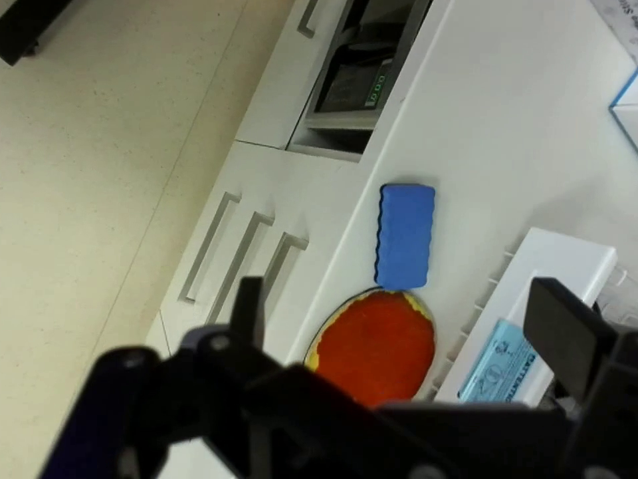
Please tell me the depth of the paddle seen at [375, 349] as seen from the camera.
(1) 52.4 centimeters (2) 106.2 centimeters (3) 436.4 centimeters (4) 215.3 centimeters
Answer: 1
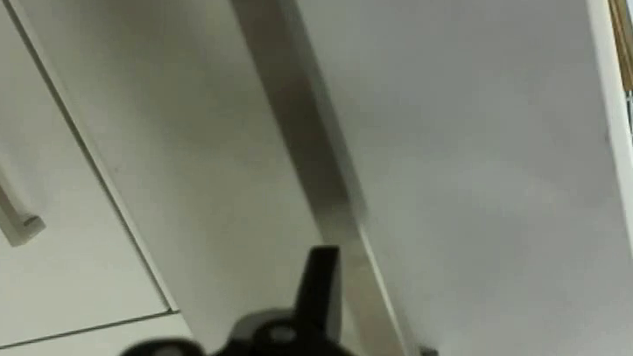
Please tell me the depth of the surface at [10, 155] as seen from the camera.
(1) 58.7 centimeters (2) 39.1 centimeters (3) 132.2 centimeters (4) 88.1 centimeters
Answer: 1
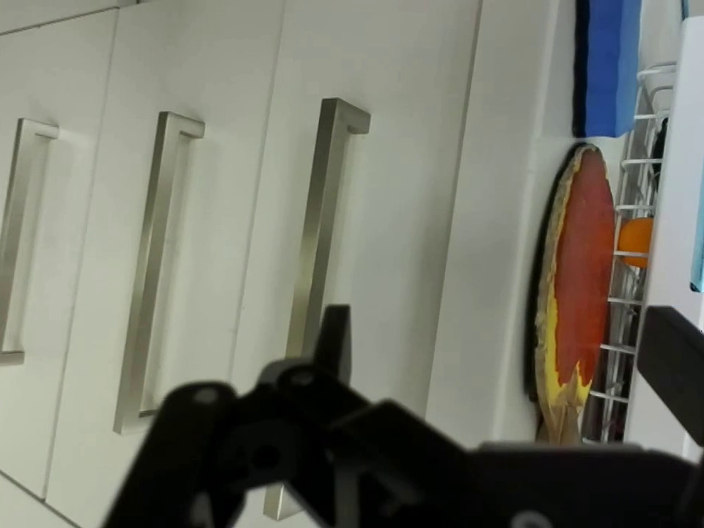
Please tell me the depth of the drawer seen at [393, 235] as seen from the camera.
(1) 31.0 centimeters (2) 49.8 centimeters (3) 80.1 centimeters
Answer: 1
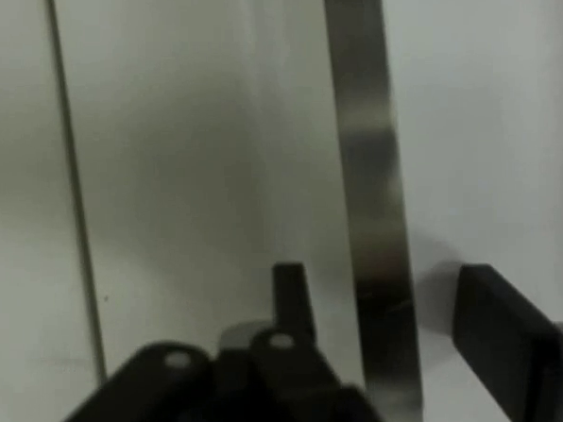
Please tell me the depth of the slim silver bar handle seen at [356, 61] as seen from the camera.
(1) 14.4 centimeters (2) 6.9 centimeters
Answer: 1
